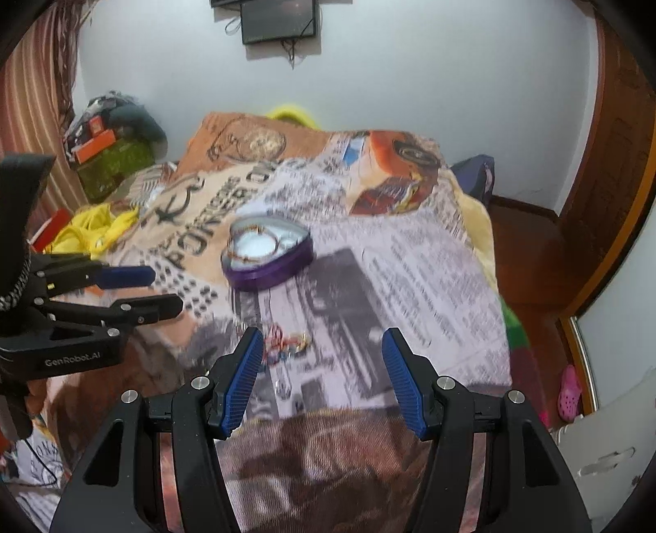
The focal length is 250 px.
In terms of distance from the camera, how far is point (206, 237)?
12.11 inches

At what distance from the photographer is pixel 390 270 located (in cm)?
26.3

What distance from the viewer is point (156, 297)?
14.1cm

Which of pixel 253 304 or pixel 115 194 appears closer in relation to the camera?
pixel 253 304

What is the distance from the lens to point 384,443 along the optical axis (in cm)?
13.7

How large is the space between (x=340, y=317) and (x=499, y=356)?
16.0 cm

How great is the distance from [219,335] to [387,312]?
15.4 cm

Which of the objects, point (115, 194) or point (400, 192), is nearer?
point (400, 192)

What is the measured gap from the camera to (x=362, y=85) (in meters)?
1.082

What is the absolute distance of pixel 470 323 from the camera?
0.693 feet

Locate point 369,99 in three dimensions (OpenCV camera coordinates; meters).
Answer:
(0.270, -0.938, 1.135)

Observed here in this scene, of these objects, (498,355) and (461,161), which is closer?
(498,355)

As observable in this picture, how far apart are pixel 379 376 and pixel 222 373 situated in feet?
0.428

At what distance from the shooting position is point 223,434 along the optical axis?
0.059 metres

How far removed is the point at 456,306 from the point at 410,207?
216mm

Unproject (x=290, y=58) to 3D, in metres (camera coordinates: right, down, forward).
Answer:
(-0.160, -1.139, 0.998)

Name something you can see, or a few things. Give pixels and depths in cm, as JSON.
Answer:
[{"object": "tin", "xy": [267, 254], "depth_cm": 26.4}]

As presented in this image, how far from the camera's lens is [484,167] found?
1071 mm
